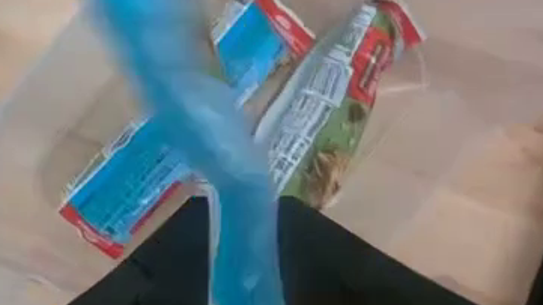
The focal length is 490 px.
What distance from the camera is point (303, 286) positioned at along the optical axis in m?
0.089

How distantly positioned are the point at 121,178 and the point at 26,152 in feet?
0.198

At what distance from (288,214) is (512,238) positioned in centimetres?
20.2

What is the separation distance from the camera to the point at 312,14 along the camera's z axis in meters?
0.236

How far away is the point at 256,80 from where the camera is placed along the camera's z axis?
0.738 ft

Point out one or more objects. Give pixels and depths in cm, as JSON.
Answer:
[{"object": "blue bar", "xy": [182, 105], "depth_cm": 18.3}]

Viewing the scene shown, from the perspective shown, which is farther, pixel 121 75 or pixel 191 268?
pixel 121 75

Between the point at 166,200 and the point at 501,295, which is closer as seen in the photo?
the point at 166,200

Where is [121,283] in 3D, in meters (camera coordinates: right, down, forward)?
(-0.021, 0.018, 0.065)

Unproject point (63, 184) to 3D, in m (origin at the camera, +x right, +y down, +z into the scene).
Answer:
(-0.098, 0.015, 0.219)

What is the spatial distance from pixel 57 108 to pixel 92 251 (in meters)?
0.070

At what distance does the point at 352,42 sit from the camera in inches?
8.47

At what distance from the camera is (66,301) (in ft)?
0.732

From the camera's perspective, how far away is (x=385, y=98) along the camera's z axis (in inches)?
9.69

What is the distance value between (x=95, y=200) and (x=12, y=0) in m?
0.105

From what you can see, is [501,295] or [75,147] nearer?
[75,147]

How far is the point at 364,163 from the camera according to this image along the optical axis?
246 mm

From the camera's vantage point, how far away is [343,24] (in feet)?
0.756
